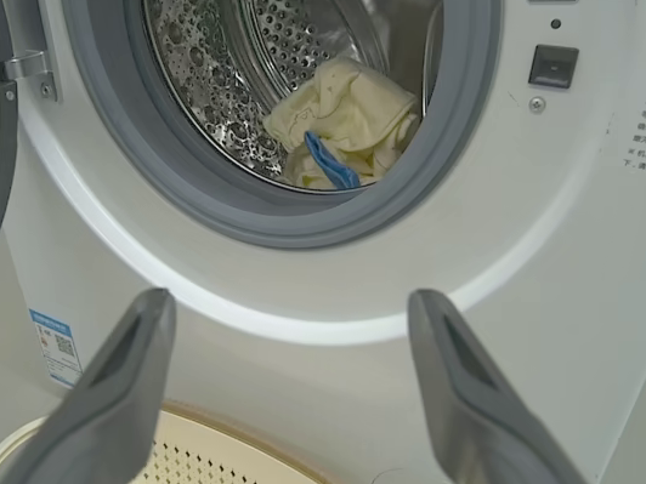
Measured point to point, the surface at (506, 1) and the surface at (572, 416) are 261 millimetres apart.
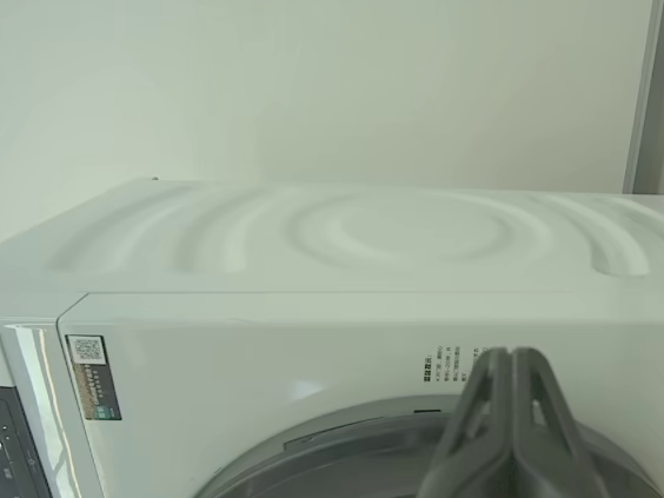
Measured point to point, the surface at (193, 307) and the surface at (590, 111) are 735 millimetres apart.
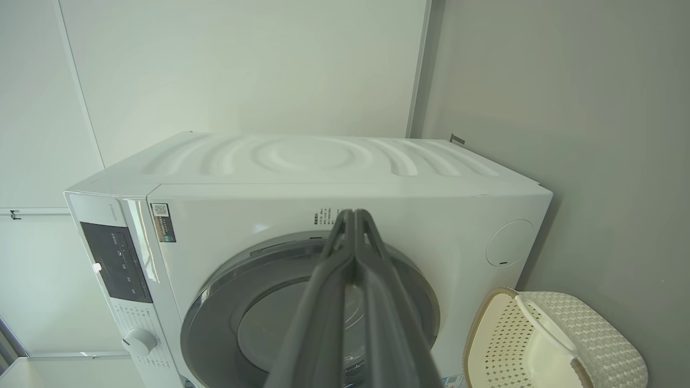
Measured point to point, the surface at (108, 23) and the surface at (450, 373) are 1337 millimetres apart.
